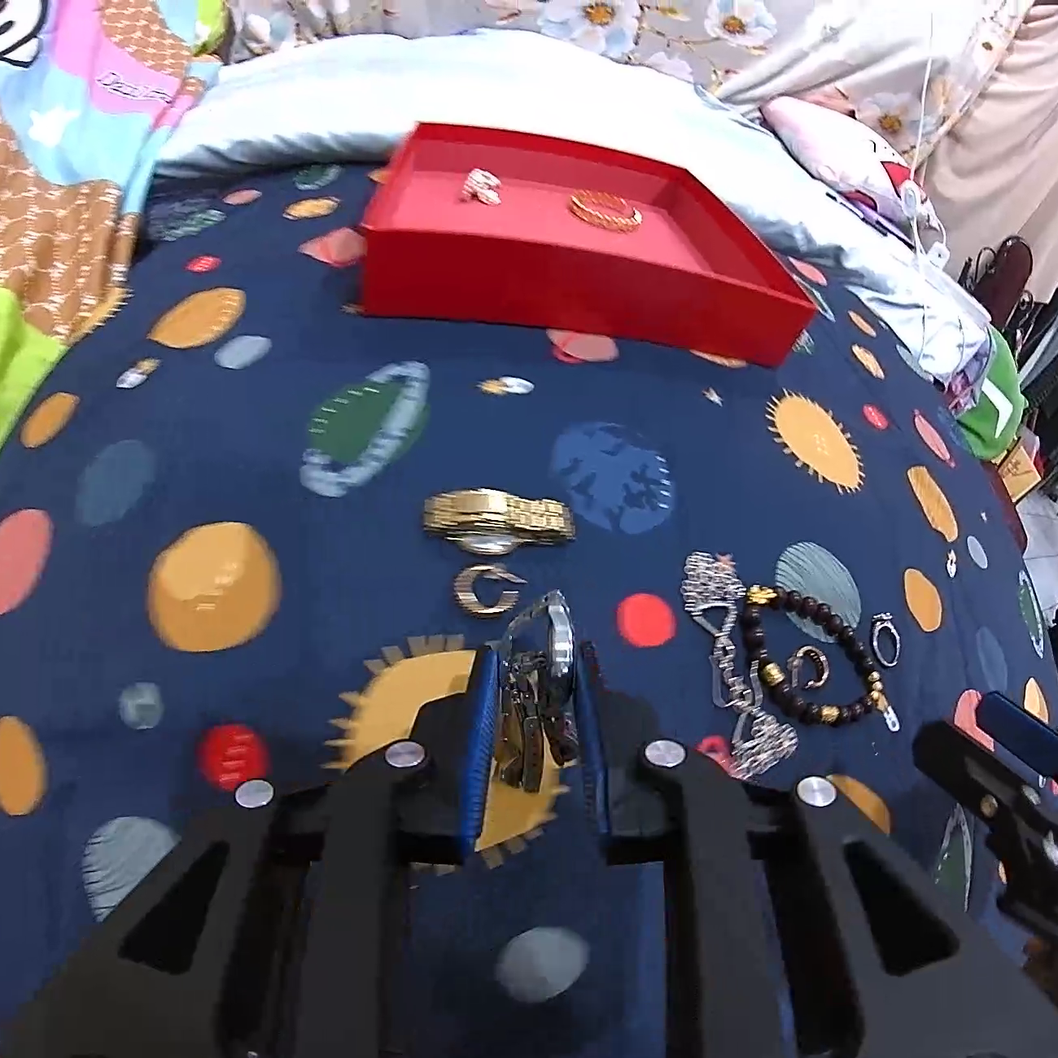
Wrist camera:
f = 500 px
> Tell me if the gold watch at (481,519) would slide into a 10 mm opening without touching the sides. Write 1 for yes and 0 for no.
0
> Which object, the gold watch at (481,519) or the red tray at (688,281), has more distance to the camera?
the red tray
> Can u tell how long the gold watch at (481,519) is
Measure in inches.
2.0 in
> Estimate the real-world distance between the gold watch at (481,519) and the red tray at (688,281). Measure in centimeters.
15.9 cm
